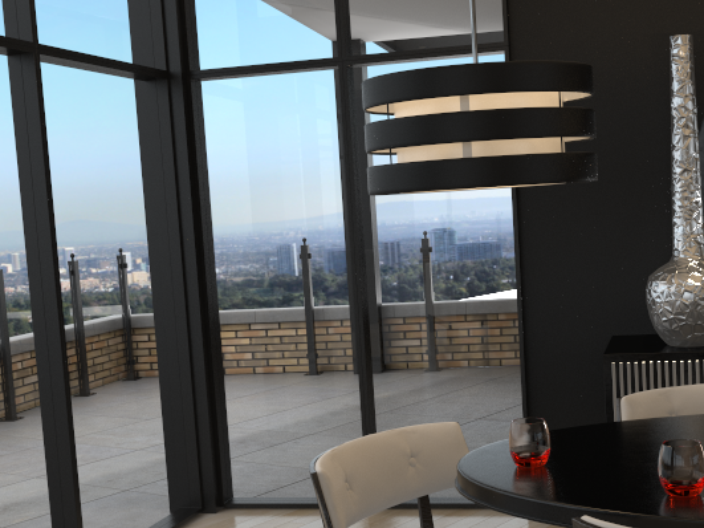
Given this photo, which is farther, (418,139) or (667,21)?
(667,21)

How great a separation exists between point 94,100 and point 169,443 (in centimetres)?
156

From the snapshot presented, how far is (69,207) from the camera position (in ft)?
15.1

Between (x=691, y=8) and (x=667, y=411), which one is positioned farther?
(x=691, y=8)

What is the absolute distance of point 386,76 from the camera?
2584mm

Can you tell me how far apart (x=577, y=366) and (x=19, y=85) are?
2577mm

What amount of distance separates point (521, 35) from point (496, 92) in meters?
2.72

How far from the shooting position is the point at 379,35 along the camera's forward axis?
525 cm

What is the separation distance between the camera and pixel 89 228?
4739 mm

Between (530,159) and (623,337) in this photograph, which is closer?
(530,159)

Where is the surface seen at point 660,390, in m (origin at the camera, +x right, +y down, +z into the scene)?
(0.91, 0.37, 3.40)

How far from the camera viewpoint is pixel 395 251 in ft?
17.4

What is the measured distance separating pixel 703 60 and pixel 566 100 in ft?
7.46

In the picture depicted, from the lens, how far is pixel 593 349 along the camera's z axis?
16.7 ft

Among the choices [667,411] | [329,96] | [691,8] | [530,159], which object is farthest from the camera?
[329,96]

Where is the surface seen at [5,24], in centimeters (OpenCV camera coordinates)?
(-123, -85, 426)

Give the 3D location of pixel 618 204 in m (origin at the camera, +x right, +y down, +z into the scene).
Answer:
(1.15, -0.25, 5.02)

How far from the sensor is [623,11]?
4966mm

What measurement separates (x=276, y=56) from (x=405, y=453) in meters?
2.79

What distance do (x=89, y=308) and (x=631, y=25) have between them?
8.31 feet

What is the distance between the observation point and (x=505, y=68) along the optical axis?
2478mm

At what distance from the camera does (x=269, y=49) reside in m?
5.39

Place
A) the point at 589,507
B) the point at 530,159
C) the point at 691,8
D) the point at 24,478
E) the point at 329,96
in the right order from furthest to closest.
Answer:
the point at 329,96 → the point at 691,8 → the point at 24,478 → the point at 530,159 → the point at 589,507
